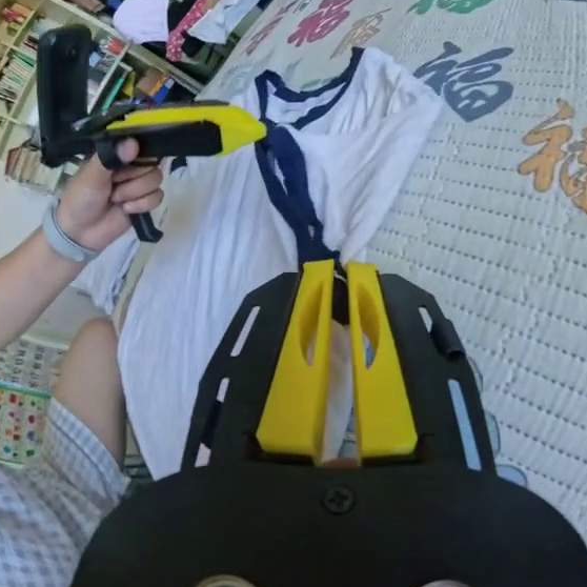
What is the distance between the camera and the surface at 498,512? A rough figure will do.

0.04 metres

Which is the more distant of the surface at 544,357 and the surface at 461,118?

The surface at 461,118

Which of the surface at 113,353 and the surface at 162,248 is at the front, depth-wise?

The surface at 162,248

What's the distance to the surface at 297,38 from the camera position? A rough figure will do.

0.35 metres

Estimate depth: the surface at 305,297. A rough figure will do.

0.10 metres

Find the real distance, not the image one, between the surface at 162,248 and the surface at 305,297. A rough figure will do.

0.42 metres

